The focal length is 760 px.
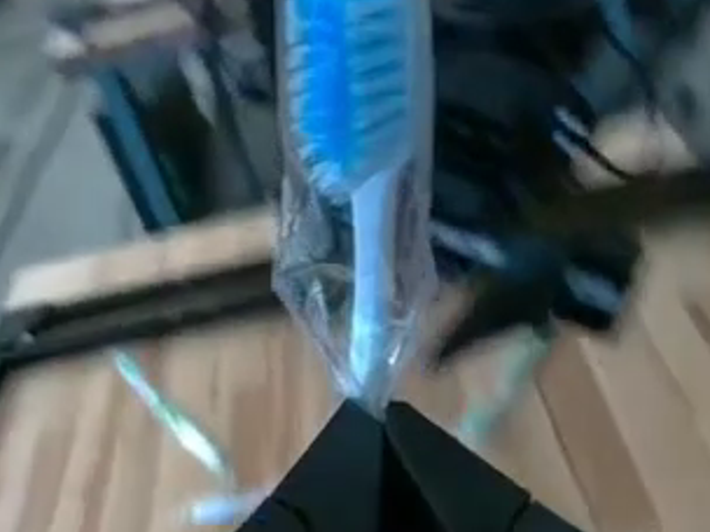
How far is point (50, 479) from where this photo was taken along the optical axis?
61.8 centimetres

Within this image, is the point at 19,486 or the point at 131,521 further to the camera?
the point at 19,486

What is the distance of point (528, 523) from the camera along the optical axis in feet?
0.23

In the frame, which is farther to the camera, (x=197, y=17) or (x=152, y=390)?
(x=197, y=17)

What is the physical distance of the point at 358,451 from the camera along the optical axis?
0.285 feet

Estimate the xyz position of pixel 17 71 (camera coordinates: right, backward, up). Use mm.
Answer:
(-1956, -4337, 1124)

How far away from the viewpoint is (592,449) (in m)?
0.53

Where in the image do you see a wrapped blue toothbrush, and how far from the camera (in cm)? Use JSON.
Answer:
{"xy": [353, 150], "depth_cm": 10.6}

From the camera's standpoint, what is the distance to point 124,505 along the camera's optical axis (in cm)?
58.0

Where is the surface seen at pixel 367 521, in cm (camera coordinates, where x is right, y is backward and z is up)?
(0.1, -7.0, -2.4)

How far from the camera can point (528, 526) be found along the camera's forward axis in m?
0.07

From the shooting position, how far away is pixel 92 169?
125.17 inches

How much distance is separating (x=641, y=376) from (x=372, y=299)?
517 millimetres

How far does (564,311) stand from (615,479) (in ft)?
0.68

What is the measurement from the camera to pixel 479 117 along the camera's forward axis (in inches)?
14.02

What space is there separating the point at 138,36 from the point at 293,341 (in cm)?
111.8

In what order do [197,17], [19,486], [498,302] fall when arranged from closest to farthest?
[498,302], [19,486], [197,17]
